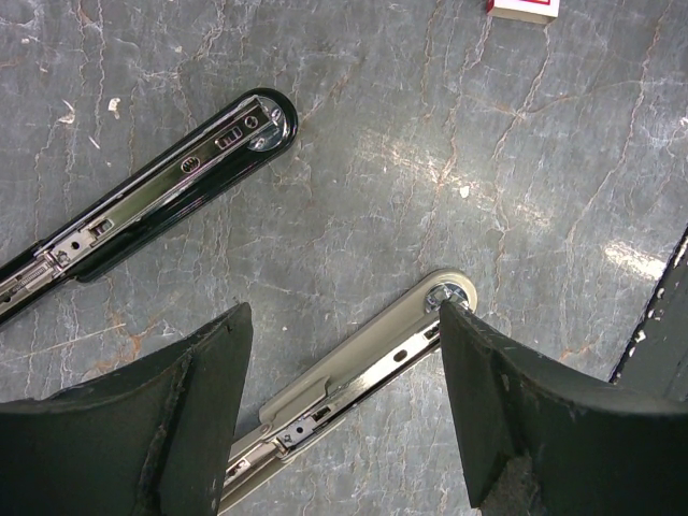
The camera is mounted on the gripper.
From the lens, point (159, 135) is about 231 millimeters away.
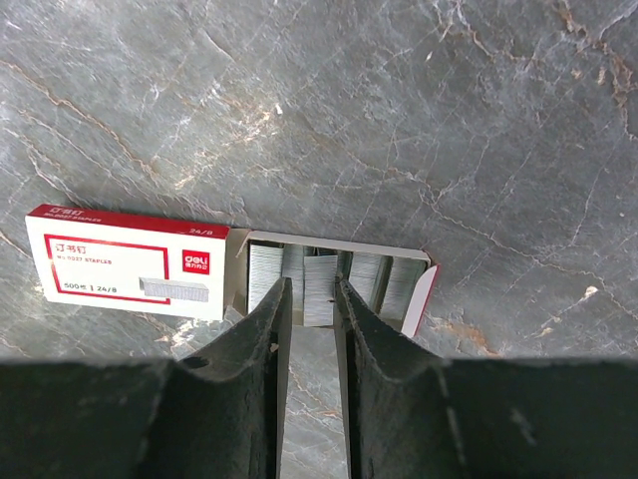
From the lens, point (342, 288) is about 133 millimeters away.
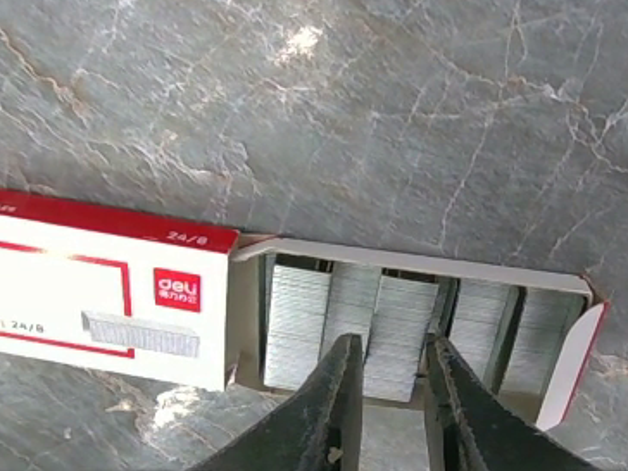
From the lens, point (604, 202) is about 131 millimeters away.
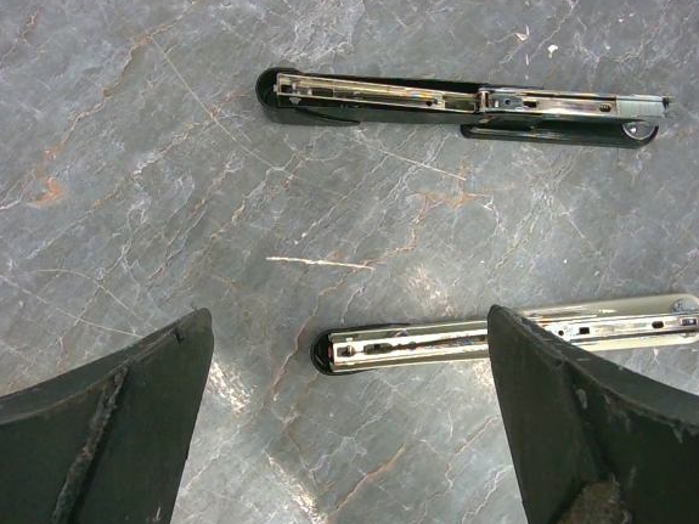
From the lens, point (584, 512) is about 87 millimeters away.
